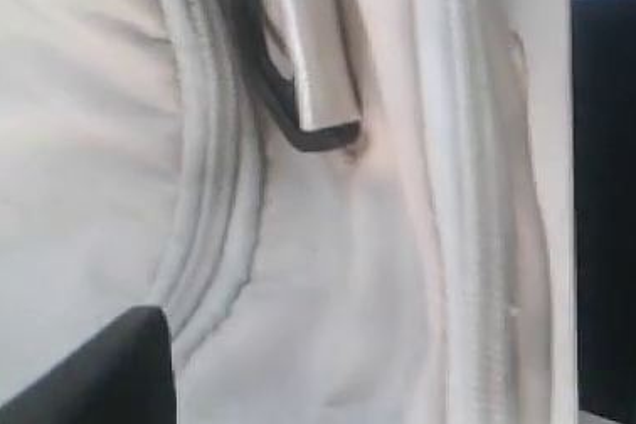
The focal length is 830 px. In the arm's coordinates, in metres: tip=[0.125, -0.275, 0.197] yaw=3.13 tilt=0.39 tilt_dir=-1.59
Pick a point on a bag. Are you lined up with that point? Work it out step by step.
Bag: at (192, 63)
Where the gripper would land: (407, 336)
Gap right in the picture ≈ -0.044 m
Gap up in the picture ≈ 0.049 m
Picture right, in the arm's axes = (cos(yaw), sin(yaw)) = (cos(3.13), sin(3.13)) = (-1.000, 0.012)
Picture up, in the arm's axes = (-sin(yaw), cos(yaw)) = (-0.012, -1.000)
Move = gap right × picture right + gap up × picture up = -0.044 × (-1.000, 0.012) + 0.049 × (-0.012, -1.000) = (0.043, -0.050) m
Goal = tip + move = (0.125, -0.275) + (0.043, -0.050) = (0.168, -0.325) m
Length of the move = √(0.043² + (-0.050)²) = 0.066 m
Lined up (within 0.02 m)? 0.066 ≥ 0.02, so no
